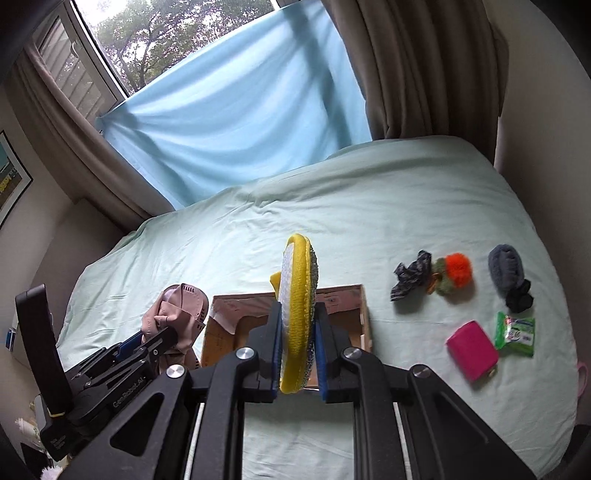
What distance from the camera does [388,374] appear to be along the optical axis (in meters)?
0.07

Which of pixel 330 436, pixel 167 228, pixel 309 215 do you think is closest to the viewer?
pixel 330 436

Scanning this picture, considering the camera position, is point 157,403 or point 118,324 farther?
point 118,324

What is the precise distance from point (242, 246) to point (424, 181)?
1.841ft

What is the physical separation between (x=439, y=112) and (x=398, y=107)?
0.640 feet

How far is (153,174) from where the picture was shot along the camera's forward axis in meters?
1.06

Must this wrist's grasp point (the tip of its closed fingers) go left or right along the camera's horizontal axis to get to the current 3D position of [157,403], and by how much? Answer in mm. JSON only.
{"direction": "left", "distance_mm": 44}

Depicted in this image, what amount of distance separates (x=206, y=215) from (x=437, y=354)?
87.6 centimetres

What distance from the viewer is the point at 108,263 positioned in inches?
34.37

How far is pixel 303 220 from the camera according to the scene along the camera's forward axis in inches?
24.82

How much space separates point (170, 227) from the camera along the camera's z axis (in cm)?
93.1

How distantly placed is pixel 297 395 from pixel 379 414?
399mm

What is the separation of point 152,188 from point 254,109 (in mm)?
727

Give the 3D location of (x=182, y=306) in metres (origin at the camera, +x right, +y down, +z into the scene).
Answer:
(-0.118, 0.056, 0.212)

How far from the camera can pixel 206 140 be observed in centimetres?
91.7

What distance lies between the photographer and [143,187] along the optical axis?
1.00 m

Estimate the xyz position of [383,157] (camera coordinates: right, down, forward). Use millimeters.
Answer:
(258, -282, 598)

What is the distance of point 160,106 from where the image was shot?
0.74 m

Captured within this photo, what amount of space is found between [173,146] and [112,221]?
0.65 m

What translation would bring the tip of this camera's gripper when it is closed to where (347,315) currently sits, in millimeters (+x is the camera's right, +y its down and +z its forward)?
(101, 88, 302)

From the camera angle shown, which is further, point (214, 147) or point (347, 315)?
point (214, 147)

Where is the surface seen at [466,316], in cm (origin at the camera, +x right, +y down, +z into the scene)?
(32.2, 12.0, 32.8)

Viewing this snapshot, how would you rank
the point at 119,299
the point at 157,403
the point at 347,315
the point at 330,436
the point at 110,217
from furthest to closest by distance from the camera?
the point at 110,217, the point at 119,299, the point at 347,315, the point at 330,436, the point at 157,403

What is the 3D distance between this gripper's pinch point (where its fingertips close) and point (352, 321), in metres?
0.33

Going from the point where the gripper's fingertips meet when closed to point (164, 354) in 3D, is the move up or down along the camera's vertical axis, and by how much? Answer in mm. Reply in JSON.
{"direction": "down", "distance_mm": 67}

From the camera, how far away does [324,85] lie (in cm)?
70.7
